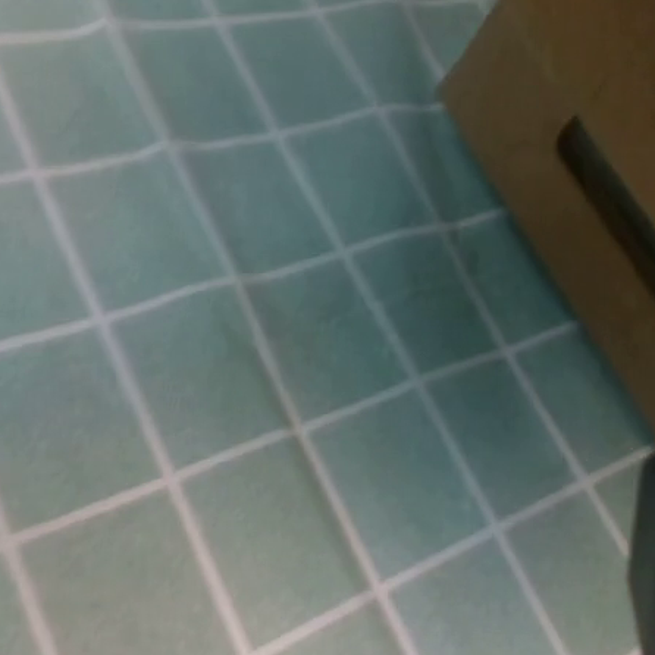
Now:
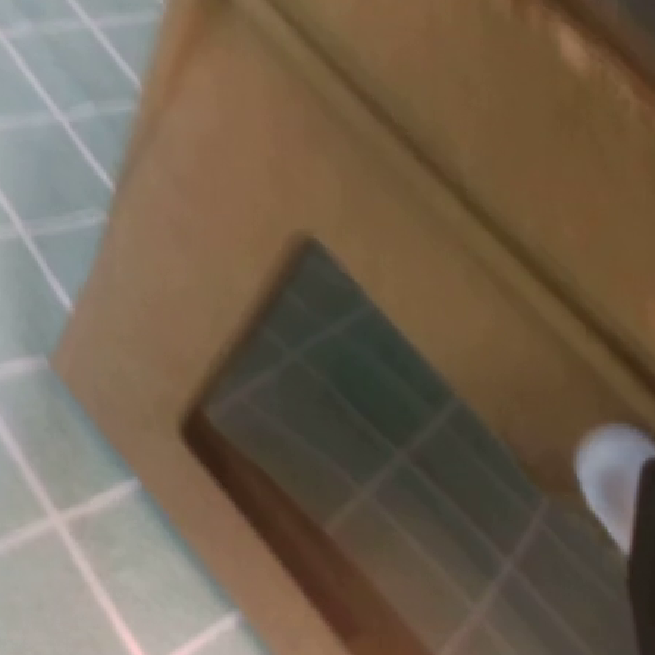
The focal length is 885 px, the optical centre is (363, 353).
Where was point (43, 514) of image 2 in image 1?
[431, 216]
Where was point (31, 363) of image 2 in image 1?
[417, 105]
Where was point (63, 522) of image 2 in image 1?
[445, 225]
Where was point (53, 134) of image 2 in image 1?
out of view
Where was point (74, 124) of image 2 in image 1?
out of view
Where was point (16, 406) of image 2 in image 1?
[408, 134]
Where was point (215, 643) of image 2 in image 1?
[553, 338]
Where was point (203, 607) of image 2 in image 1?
[544, 310]
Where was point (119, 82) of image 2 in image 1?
out of view
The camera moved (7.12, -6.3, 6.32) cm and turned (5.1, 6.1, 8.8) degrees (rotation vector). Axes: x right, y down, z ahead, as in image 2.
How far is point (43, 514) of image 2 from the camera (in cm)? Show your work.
In image 1: (431, 216)
Lens distortion: small
Without the rotation = (431, 216) rotated by (-5.1, -6.1, -8.8) degrees = (321, 294)
Shift in x = 321 - 43 = 278 px
Pixels from centre = 321 - 363 = -42 px
Depth = (focal length × move right - pixels from centre × move ahead) / shift = (885 × 7.12 - (-42) × 6.32) / 278 = (6301.2 - (-265.44)) / 278 = 6566.64 / 278 = 23.6 cm
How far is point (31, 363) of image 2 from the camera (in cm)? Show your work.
In image 1: (417, 105)
Lens distortion: small
Without the rotation = (417, 105) rotated by (-5.1, -6.1, -8.8) degrees = (291, 190)
Shift in x = 291 - 31 = 260 px
Pixels from centre = 291 - 363 = -72 px
Depth = (focal length × move right - pixels from centre × move ahead) / shift = (885 × 7.12 - (-72) × 6.32) / 260 = (6301.2 - (-455.04)) / 260 = 6756.24 / 260 = 26.0 cm
